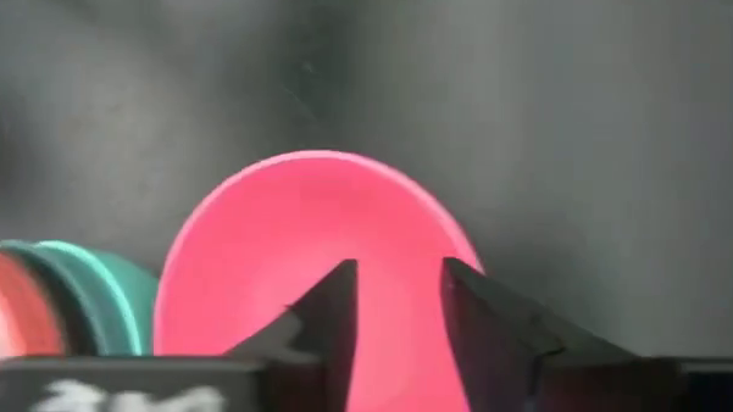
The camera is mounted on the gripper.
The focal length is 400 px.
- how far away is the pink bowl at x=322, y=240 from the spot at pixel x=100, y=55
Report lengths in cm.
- From the spot at pixel x=100, y=55 to the pink bowl at x=322, y=240 it is 28.0 cm.
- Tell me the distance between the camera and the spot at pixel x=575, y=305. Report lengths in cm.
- By my estimate, the spot at pixel x=575, y=305 is 19.1 cm from the camera.
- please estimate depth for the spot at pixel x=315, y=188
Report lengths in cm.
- From the viewpoint of this photo, the spot at pixel x=315, y=188 is 18.4 cm away.
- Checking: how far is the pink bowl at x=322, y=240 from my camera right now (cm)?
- Along the camera's viewing axis, the pink bowl at x=322, y=240 is 20.3 cm out.
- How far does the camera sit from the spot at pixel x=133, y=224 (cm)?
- Seen from the camera, the spot at pixel x=133, y=224 lies at a depth of 28.9 cm.
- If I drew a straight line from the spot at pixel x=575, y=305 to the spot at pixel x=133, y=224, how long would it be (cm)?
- The Euclidean distance from the spot at pixel x=575, y=305 to the spot at pixel x=133, y=224 measures 29.5 cm.
